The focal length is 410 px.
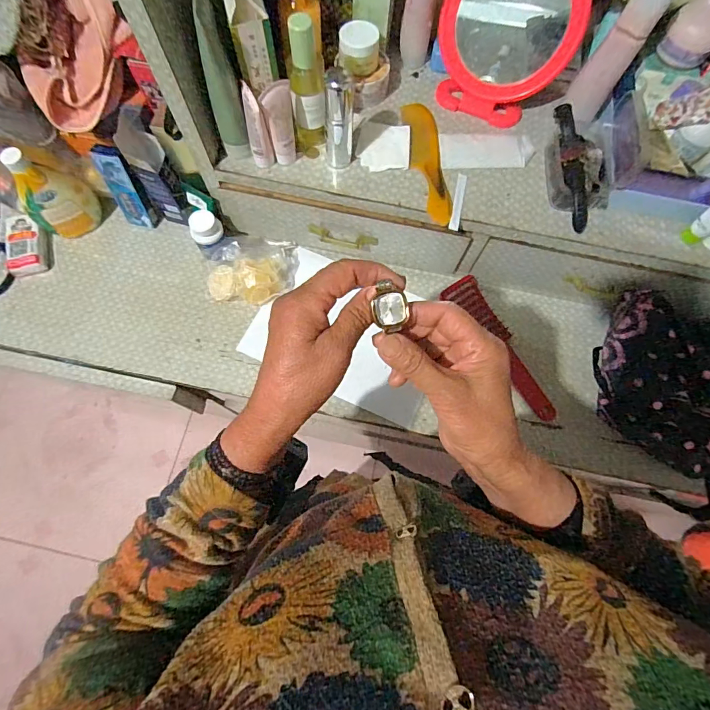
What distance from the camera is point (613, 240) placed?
0.536 m

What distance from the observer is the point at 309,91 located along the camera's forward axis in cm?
48.9

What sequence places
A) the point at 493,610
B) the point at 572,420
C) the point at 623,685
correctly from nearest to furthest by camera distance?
1. the point at 623,685
2. the point at 493,610
3. the point at 572,420

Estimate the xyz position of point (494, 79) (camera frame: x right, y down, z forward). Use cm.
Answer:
(19.9, -39.5, 55.8)

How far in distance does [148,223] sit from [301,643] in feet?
2.264

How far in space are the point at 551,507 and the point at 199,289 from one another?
1.941ft

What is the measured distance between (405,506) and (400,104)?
0.560 m

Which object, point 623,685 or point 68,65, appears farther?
point 68,65

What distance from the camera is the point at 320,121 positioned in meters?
0.519

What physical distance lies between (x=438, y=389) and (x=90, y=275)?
655mm

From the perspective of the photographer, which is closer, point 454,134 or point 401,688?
point 401,688

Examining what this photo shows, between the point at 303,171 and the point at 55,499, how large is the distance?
4.058 ft

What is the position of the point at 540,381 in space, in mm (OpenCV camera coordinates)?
(292, 39, 643)

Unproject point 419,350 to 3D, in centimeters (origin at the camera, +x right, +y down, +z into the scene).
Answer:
(4.5, -0.4, 28.4)

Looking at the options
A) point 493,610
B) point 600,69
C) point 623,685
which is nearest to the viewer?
point 623,685

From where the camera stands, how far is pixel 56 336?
2.132 feet

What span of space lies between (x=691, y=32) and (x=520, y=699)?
70.5 cm

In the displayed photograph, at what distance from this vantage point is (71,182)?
0.614 meters

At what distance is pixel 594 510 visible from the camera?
0.973ft

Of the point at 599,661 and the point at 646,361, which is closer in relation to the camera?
the point at 599,661

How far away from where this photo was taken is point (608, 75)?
497mm

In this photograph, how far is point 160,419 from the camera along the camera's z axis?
1.349 m

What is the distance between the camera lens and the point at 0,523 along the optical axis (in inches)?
47.41
